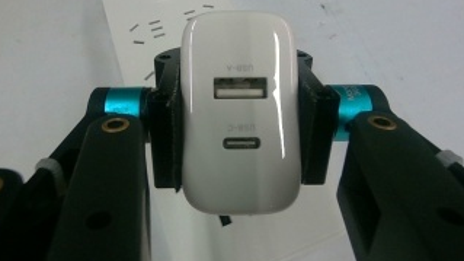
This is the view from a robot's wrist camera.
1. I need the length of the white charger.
I'd say 6.4 cm.
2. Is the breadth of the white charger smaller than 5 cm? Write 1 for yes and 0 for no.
1
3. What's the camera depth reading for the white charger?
It's 9.5 cm away.
